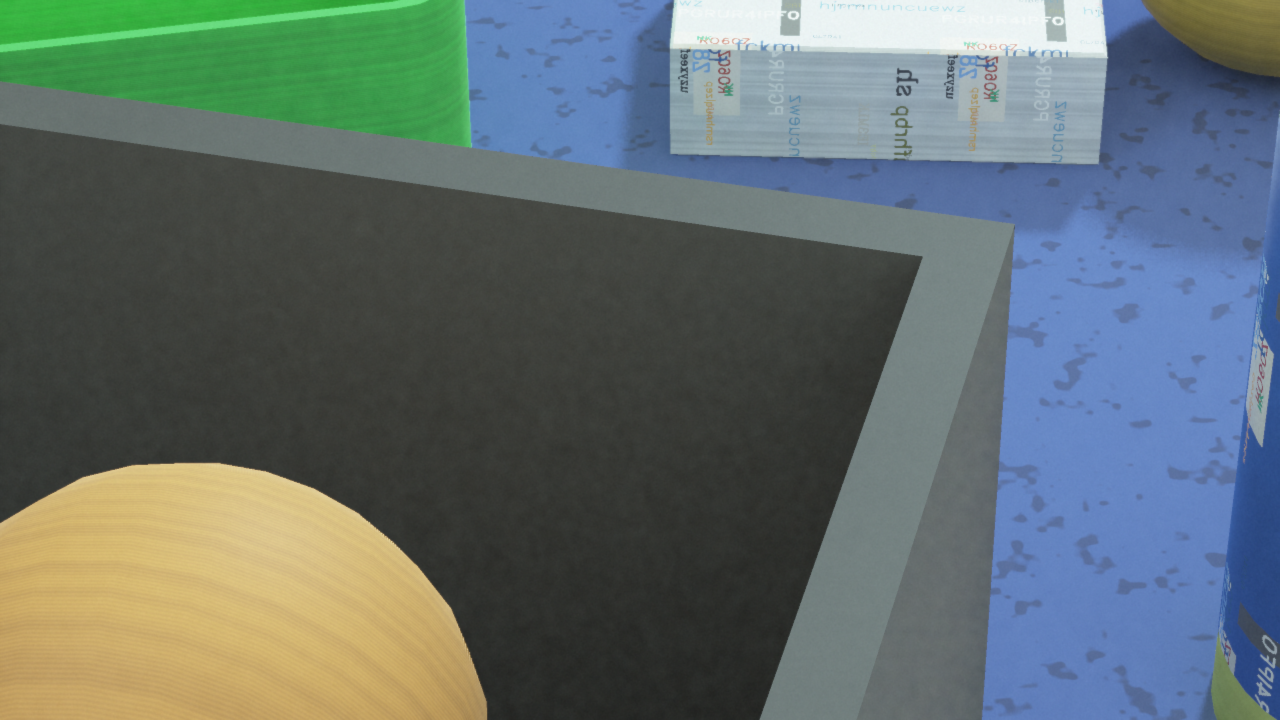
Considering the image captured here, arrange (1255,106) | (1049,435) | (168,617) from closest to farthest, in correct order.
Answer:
(168,617), (1049,435), (1255,106)

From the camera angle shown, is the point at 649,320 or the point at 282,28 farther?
the point at 282,28

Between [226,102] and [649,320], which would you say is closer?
[649,320]

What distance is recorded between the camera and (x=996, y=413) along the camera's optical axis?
1.749ft

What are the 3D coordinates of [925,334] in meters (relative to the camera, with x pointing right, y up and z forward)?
(0.041, 0.004, 0.497)

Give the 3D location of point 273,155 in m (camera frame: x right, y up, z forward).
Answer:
(-0.057, 0.032, 0.537)

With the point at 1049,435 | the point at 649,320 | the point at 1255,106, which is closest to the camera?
the point at 649,320

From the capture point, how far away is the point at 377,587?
459 mm

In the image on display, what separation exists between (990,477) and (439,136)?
7.94 inches

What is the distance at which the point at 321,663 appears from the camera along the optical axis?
1.462 feet

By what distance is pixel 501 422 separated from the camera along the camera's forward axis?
0.55m

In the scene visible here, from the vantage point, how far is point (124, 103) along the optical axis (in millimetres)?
549

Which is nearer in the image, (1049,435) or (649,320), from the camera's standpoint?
(649,320)

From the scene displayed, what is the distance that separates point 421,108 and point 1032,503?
148 millimetres

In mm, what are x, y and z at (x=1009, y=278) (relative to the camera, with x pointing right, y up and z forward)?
(56, 12, 523)

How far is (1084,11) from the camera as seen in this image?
745 mm

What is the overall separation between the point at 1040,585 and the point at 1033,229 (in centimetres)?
11.6

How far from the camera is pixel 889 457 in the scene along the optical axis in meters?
0.47

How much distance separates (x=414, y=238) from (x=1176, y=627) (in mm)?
174

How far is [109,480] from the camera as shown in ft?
1.53

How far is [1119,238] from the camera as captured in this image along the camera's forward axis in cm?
72.6

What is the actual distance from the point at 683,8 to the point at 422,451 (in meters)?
0.21

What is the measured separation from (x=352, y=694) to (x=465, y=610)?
0.13m
